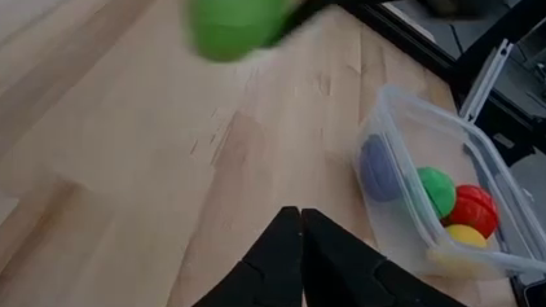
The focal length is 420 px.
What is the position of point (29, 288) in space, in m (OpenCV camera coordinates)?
(-0.115, 0.063, 0.192)

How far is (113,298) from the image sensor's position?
8.27 inches

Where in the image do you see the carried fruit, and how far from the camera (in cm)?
[236,1], 18.1 cm

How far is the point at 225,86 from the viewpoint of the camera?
0.38 metres

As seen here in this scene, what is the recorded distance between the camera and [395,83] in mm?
604

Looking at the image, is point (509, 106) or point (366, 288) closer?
point (366, 288)

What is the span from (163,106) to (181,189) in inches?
2.89

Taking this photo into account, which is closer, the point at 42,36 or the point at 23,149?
the point at 23,149

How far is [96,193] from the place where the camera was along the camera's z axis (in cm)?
24.1

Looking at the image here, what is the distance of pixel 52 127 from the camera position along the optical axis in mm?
251

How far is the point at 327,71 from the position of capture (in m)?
0.51

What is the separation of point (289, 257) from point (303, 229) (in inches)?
0.60

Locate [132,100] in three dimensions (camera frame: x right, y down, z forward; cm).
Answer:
(-10.2, -3.8, 30.2)

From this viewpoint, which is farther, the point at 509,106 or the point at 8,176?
the point at 509,106

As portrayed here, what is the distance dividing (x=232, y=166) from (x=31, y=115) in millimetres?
138

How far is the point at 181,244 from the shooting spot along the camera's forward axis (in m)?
0.25

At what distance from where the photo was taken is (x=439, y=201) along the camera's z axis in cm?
36.1

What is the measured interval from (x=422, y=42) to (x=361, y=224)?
1.603 feet
